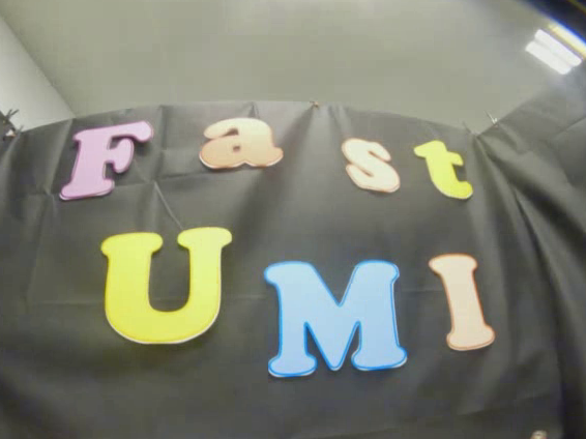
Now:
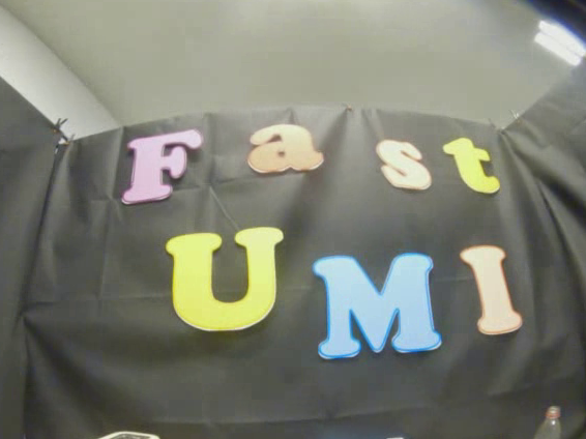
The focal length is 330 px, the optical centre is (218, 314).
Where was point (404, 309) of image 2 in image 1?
[366, 321]
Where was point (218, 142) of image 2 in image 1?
[170, 135]
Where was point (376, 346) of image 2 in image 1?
[334, 363]
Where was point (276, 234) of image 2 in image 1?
[224, 235]
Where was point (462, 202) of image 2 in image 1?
[432, 207]
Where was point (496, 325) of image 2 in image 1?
[467, 340]
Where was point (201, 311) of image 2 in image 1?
[135, 320]
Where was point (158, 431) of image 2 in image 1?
out of view
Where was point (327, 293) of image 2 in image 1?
[280, 303]
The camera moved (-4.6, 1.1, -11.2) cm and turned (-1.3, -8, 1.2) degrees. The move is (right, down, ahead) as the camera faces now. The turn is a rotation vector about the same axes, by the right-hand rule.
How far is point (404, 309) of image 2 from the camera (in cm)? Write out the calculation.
In image 1: (366, 321)
Lens distortion: too large to triangulate
Depth: about 86.1 cm
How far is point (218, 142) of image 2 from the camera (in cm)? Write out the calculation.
In image 1: (170, 135)
Lens distortion: too large to triangulate
Depth: about 113.4 cm
